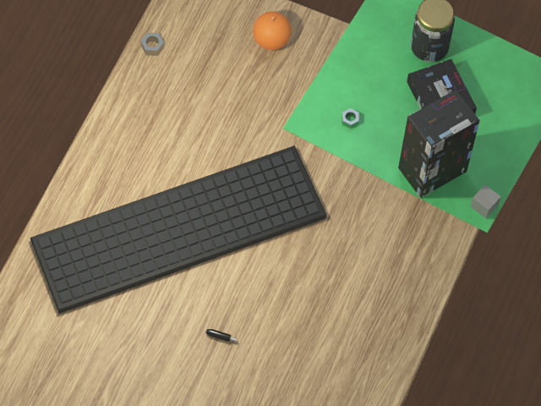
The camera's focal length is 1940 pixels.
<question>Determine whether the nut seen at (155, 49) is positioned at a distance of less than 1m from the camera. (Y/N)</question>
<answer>N</answer>
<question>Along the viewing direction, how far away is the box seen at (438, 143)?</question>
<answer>2.84m</answer>
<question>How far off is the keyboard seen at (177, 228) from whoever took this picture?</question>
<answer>2.94m</answer>
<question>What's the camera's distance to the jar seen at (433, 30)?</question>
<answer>3.01m</answer>
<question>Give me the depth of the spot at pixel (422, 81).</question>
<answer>3.05m</answer>
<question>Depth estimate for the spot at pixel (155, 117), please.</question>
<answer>3.05m</answer>
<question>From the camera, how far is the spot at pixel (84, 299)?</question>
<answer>2.89m</answer>
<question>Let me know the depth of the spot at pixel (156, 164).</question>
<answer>3.01m</answer>
